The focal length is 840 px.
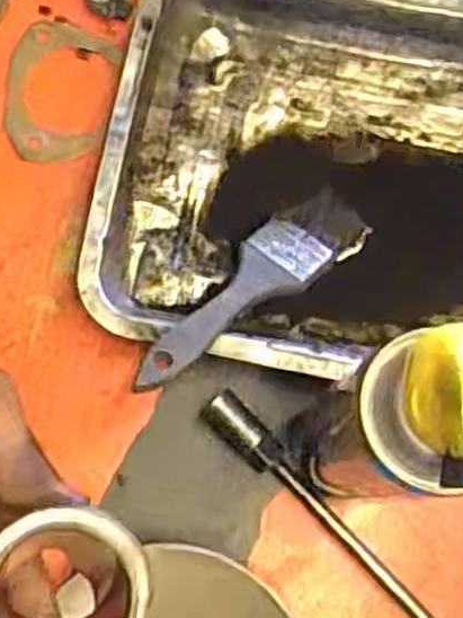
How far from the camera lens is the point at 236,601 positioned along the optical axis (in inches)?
17.84

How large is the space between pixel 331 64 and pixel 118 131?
157 millimetres

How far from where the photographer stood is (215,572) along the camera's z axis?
456mm

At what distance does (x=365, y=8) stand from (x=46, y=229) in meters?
0.25

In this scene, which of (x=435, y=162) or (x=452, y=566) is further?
(x=435, y=162)

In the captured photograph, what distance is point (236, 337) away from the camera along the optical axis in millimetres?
484

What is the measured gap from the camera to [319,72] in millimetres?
568

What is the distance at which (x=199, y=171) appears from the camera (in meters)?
0.54

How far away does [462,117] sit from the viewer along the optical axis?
0.57 metres

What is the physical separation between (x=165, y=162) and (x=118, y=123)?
1.65 inches

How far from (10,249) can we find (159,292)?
10.3 centimetres

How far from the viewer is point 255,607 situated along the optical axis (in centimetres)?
45.1

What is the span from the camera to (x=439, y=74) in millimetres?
565

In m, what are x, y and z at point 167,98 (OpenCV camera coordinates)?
(-0.042, -0.138, 0.548)

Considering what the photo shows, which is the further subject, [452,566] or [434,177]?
[434,177]

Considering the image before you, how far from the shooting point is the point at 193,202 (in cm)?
53.7

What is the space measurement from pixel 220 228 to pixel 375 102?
0.458 feet

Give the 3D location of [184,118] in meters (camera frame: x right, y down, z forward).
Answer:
(-0.031, -0.125, 0.549)

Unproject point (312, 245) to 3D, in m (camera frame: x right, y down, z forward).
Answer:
(0.049, -0.039, 0.511)

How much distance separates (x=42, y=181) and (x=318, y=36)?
208 millimetres

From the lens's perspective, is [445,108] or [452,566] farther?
[445,108]
